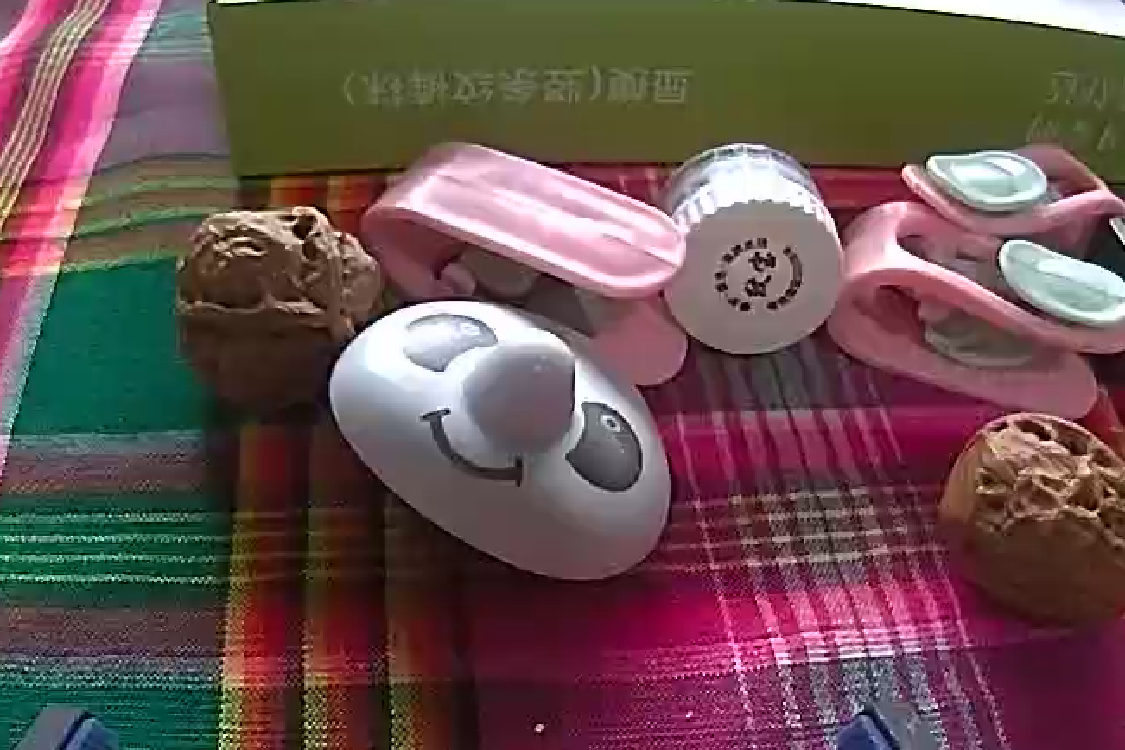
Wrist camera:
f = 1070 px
Right or left: which way would the small white jar need to move to be horizontally centred in the frame?
1: left
2: right
1
Looking at this image, is the small white jar placed to the right or the left of the white smiley egg toy?
1: left
2: right
2
Direction check: does moving the white smiley egg toy to the empty green-and-white box at column 754, row 75 mean going left or right in the image?
1: left
2: right
2
To get to the empty green-and-white box at column 754, row 75, what vertical direction in the photo does the small white jar need to move in?
1: down
2: up
2
Which direction on screen, down or up, brings the small white jar to the white smiley egg toy?
1: down
2: up
1
